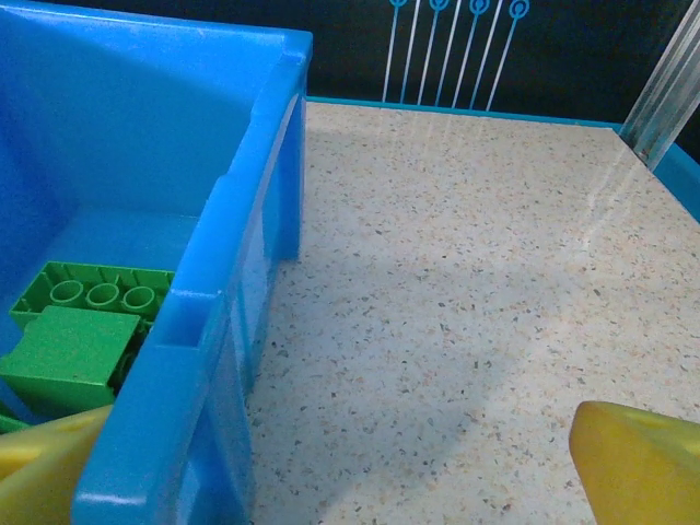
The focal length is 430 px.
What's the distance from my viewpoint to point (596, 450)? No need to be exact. 8 cm.
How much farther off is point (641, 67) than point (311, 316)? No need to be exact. 20 cm.
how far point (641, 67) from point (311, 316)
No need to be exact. 43 cm.
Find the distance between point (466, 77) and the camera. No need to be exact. 43 cm.
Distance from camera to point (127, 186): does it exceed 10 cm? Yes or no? Yes.
